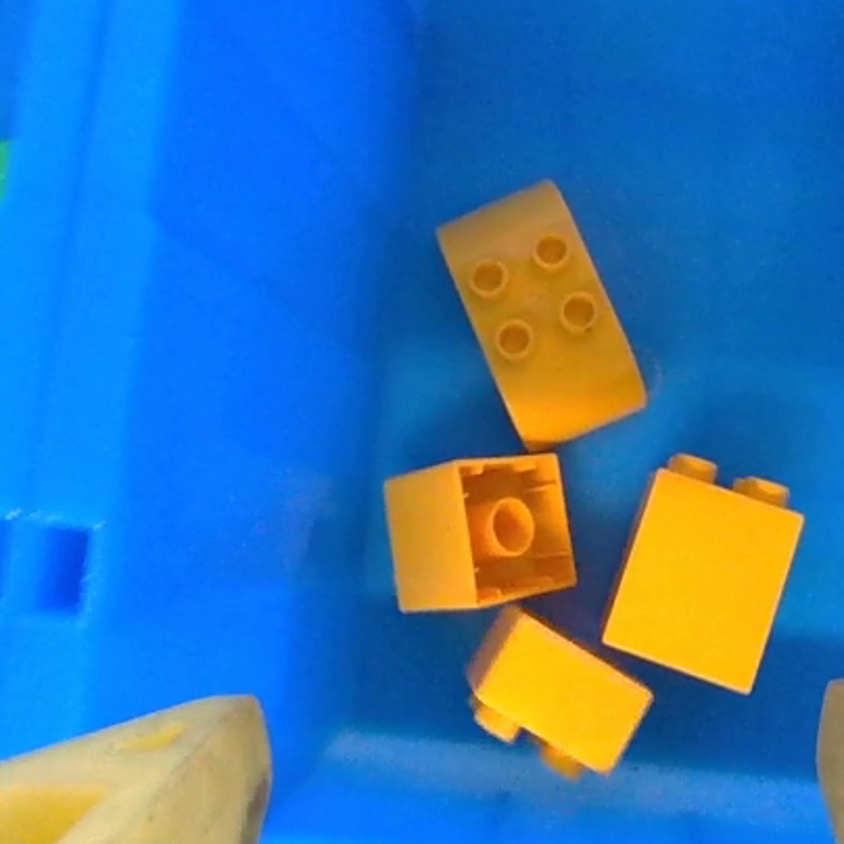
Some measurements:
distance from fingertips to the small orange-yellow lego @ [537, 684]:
8 cm
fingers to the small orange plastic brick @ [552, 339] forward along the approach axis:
11 cm
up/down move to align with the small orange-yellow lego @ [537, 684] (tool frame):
5 cm down
